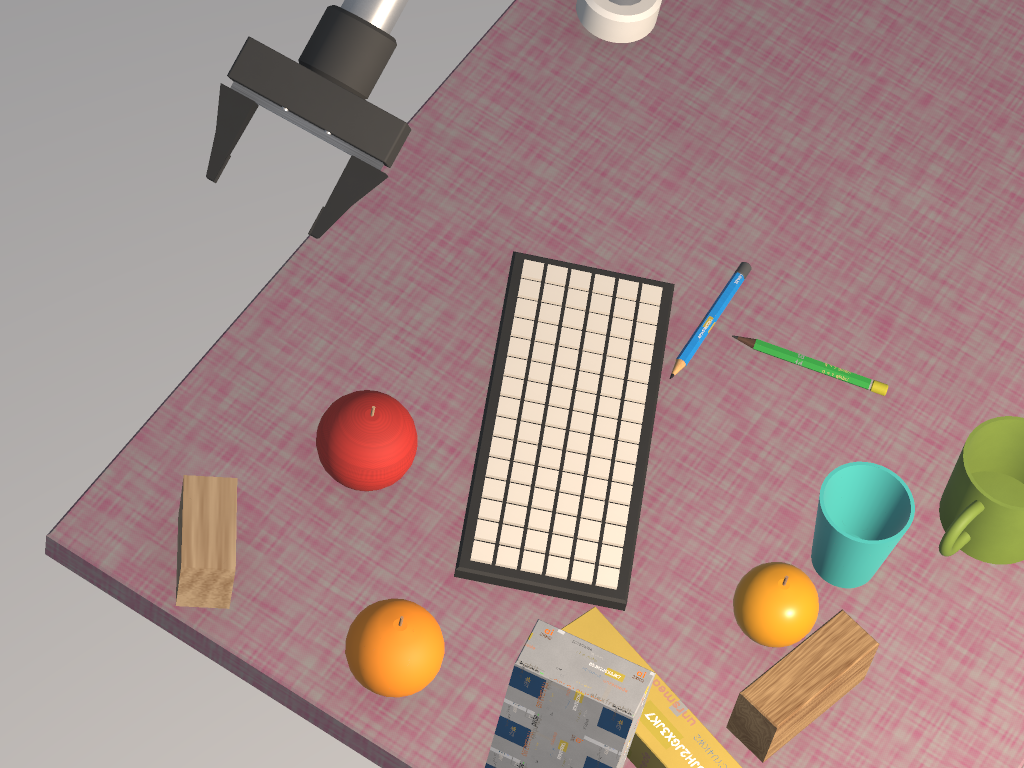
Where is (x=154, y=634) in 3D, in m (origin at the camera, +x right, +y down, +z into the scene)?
(-0.329, 0.230, 3.496)

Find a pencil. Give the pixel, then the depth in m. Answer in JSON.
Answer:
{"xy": [815, 365], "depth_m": 2.981}

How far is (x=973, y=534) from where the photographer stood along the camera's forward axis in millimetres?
2889

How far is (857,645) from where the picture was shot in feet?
9.141

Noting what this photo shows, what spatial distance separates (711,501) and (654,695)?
207 millimetres

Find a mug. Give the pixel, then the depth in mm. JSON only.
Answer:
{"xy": [987, 495], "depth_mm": 2850}

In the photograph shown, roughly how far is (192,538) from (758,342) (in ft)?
1.654

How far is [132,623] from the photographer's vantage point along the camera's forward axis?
3499mm

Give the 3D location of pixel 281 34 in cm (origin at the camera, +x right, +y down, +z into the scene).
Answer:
(-23.7, -36.0, 391.5)

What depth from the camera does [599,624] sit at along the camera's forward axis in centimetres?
278.4

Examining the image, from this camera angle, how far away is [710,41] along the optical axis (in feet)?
10.376

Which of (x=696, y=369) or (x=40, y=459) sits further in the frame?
(x=40, y=459)

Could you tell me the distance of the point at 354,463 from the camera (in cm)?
281.6

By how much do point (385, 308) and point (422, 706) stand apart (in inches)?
13.92

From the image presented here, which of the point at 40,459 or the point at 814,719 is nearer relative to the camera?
the point at 814,719

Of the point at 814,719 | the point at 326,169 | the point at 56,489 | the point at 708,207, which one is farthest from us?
the point at 326,169

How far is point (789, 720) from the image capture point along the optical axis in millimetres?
2749

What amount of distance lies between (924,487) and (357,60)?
0.607m

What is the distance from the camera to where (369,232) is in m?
3.001
